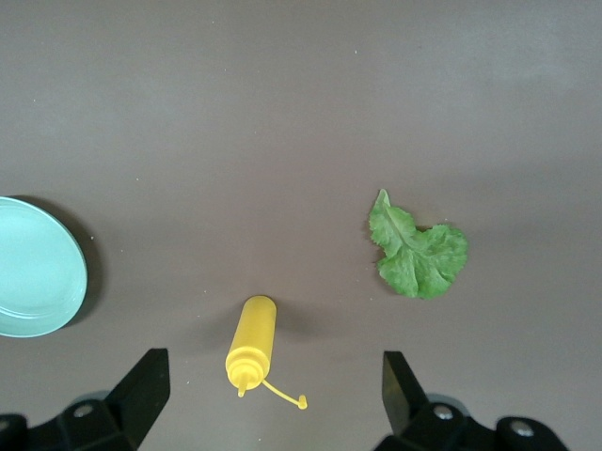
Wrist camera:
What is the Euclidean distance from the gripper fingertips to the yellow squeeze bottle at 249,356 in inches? 9.2 in
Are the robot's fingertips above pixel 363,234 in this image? no
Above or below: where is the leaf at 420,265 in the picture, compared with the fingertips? above
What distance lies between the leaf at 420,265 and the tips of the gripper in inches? 14.6 in
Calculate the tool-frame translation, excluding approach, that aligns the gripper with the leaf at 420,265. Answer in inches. right 6.8 in, down 1.2 in
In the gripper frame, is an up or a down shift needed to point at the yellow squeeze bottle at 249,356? down
